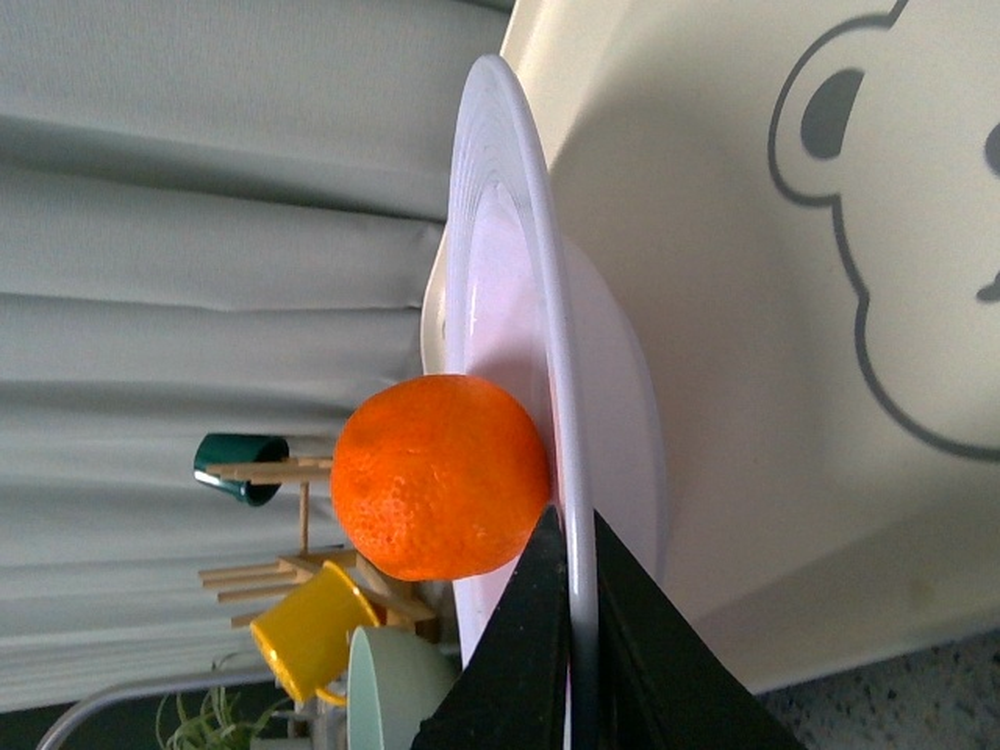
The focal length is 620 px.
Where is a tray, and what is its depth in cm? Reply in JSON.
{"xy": [813, 392], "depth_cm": 11.7}
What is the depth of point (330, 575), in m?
0.445
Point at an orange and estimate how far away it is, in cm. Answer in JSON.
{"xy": [439, 477], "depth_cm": 14.5}
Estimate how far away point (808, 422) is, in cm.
11.8
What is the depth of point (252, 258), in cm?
38.4
